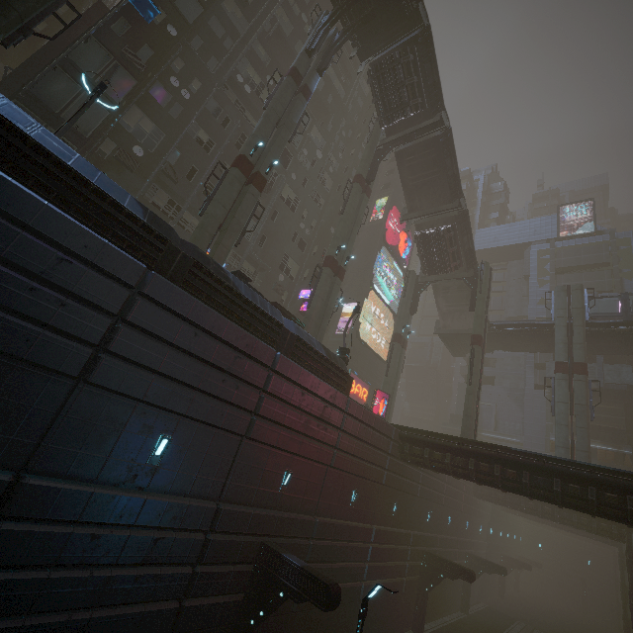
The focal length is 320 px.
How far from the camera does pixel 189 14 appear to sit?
21719 mm

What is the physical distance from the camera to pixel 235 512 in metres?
11.7

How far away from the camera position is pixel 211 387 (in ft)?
36.4

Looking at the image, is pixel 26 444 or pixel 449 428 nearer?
pixel 26 444

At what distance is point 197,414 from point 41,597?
5.26m

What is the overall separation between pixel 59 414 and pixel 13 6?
13842mm

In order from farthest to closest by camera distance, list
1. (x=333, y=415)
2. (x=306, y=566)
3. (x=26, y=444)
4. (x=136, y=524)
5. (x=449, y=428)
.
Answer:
1. (x=449, y=428)
2. (x=333, y=415)
3. (x=306, y=566)
4. (x=136, y=524)
5. (x=26, y=444)

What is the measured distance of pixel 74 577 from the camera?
26.3ft

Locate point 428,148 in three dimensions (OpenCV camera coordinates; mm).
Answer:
(9854, -14715, 27781)

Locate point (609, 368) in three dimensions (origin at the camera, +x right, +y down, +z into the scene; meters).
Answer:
(31.50, 5.58, 34.00)

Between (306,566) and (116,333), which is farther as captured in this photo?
(306,566)

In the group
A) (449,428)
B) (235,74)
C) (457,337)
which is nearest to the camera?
(235,74)

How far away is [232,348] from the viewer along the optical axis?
39.5 ft

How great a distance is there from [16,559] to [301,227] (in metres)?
28.7

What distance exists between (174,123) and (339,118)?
2231 centimetres

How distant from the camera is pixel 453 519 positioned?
30312 mm

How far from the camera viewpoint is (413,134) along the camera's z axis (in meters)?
27.6

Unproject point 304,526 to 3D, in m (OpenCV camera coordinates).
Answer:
(-0.56, 9.57, 14.41)

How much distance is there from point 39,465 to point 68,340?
307cm

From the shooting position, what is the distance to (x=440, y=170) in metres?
28.1

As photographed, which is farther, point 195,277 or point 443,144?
point 443,144

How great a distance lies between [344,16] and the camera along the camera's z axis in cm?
2395

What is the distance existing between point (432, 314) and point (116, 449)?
217 feet
